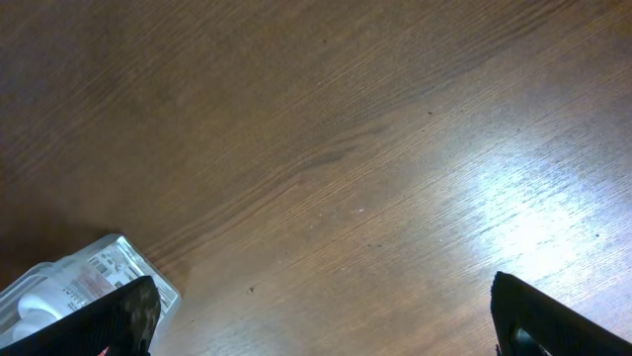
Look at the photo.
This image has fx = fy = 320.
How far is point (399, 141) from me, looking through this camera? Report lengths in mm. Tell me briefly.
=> Point (399, 141) sits 320 millimeters from the camera.
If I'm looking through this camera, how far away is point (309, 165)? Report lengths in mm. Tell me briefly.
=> The depth at point (309, 165) is 330 millimeters.
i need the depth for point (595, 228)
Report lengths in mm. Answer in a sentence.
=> Relative to the camera, point (595, 228) sits at a depth of 335 millimeters.
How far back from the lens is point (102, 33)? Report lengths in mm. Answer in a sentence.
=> Relative to the camera, point (102, 33) sits at a depth of 306 millimeters.
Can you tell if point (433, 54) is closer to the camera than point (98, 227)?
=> yes
